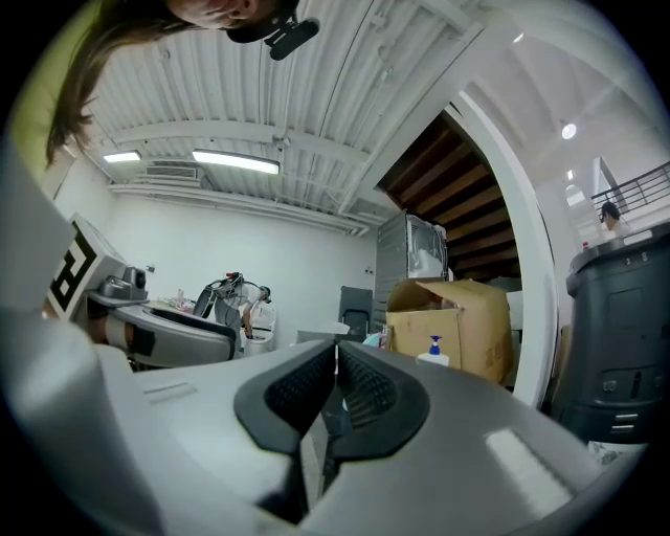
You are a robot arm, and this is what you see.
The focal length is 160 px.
1. Say the depth of the pump bottle located at (431, 354).
From the viewpoint of this photo, the pump bottle located at (431, 354) is 0.38 metres away.
2. what's the real distance the pump bottle located at (431, 354) to point (362, 237)
The pump bottle located at (431, 354) and point (362, 237) sit about 3.12 metres from each other.
3. distance camera point (369, 173)
Point (369, 173) lies at roughly 1.74 metres from the camera.
4. Length of the straight line joining point (205, 277) and point (397, 176)?
The 3D distance between point (205, 277) and point (397, 176) comes to 3.34 metres.
5. Point (381, 193) vs point (362, 237): is the first one nearer the camera?
Yep.
